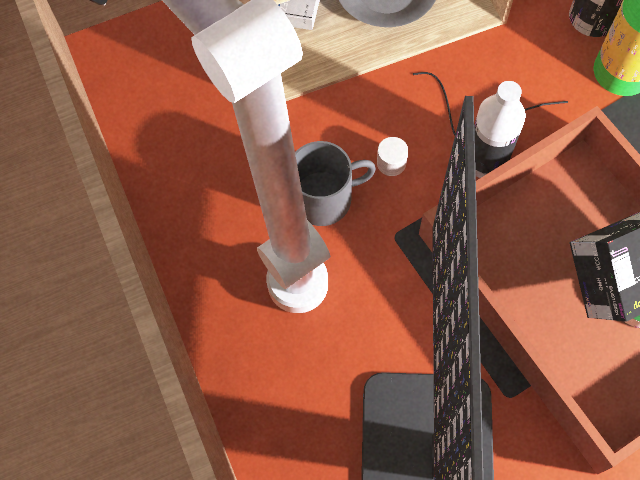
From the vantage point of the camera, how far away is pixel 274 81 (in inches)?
31.50

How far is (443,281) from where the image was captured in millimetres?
1006

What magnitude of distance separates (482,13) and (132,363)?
1238mm

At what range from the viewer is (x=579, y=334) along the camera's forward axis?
1.251 metres

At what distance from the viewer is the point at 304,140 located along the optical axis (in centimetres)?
137.2

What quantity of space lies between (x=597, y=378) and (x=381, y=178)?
411 millimetres

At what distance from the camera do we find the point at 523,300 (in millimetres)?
1270

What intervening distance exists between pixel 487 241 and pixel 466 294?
0.512m

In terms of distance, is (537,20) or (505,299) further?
(537,20)

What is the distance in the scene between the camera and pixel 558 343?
4.090 feet

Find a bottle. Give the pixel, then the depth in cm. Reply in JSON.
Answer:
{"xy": [498, 128], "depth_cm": 120.6}

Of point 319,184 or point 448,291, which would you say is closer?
point 448,291

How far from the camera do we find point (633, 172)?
128.4 centimetres

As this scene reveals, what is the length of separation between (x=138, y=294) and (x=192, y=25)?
0.295 m

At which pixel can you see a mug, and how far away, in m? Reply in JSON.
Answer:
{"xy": [327, 179], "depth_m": 1.344}

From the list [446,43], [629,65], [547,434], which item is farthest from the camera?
[446,43]

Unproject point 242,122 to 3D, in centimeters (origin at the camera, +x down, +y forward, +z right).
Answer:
(-10.9, 85.1, -7.2)

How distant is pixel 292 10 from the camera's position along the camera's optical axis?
141.2cm

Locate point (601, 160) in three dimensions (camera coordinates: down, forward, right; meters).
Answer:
(-0.116, 1.344, 0.412)
